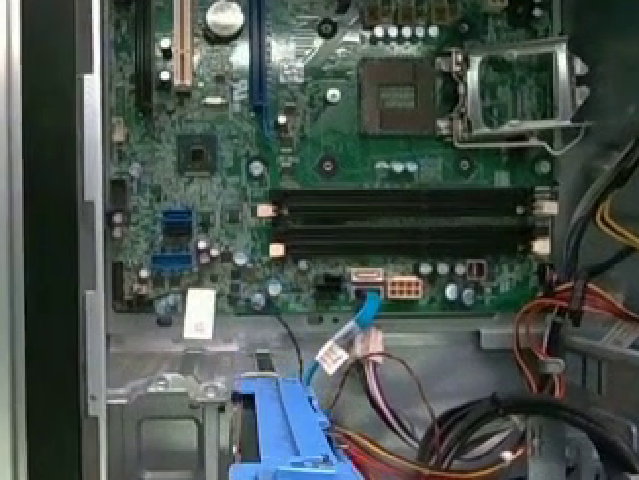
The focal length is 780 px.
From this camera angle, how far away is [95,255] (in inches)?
10.57

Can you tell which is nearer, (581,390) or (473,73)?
(581,390)

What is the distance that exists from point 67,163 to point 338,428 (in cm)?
21.2

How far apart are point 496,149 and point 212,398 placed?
23.2 centimetres

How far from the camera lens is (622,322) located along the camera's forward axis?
0.405 m

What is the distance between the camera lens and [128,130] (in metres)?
0.416

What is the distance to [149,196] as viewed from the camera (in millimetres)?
417

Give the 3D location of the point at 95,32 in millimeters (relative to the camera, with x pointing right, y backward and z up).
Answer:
(-80, -270, 74)

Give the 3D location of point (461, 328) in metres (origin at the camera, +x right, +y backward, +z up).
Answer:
(0.079, -0.444, -0.050)

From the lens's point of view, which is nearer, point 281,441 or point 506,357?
point 281,441

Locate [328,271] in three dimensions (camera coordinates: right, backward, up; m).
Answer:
(0.004, -0.426, -0.017)

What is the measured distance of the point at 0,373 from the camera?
0.425 metres

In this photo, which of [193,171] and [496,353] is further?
[496,353]

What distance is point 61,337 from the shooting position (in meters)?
0.261

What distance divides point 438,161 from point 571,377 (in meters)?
0.133

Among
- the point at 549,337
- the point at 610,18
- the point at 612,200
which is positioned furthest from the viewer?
the point at 612,200

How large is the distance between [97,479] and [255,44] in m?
0.249

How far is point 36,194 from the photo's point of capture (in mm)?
260

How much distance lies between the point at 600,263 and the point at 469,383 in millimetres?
100

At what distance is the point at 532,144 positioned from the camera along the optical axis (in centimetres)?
42.5

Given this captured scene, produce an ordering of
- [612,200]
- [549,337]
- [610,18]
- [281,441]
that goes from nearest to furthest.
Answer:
[281,441] < [610,18] < [549,337] < [612,200]

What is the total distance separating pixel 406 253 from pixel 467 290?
3.8 cm

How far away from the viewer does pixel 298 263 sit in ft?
1.364
